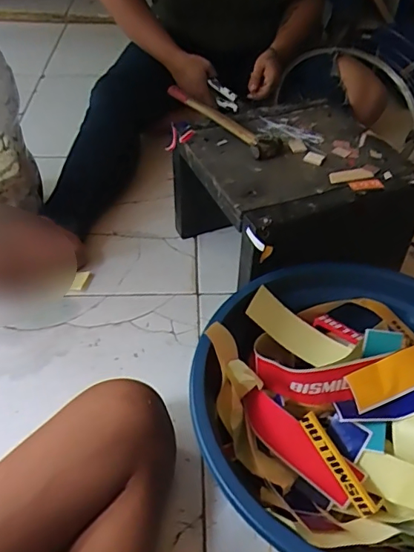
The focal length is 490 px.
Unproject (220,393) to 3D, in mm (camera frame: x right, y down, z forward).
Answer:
(15, 128, 536)

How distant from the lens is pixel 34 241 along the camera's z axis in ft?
2.624

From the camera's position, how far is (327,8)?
1343 millimetres

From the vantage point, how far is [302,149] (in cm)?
69.0

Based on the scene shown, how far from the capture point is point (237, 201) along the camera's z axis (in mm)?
609

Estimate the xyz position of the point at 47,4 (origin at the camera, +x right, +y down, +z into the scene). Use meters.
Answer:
(-0.529, -0.906, 1.645)

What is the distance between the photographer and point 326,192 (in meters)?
0.619

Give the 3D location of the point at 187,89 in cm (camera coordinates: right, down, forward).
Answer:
(-3.8, -36.6, 96.0)

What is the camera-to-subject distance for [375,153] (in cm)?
68.8

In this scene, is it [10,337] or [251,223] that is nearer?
[251,223]

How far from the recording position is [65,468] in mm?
458

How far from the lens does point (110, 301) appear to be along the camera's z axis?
0.757 m

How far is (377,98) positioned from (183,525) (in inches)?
36.09

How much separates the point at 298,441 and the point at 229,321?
153 mm

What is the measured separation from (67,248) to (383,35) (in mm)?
975

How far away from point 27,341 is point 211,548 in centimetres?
36.9

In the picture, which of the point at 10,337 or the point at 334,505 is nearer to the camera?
the point at 334,505

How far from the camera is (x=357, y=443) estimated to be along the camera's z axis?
1.741ft

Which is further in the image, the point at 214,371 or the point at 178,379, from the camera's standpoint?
the point at 178,379

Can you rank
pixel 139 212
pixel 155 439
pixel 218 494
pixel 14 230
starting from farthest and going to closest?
1. pixel 139 212
2. pixel 14 230
3. pixel 218 494
4. pixel 155 439

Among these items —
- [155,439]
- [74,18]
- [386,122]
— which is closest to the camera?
[155,439]

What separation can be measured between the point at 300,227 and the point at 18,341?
1.381ft

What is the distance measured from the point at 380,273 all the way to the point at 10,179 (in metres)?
0.551
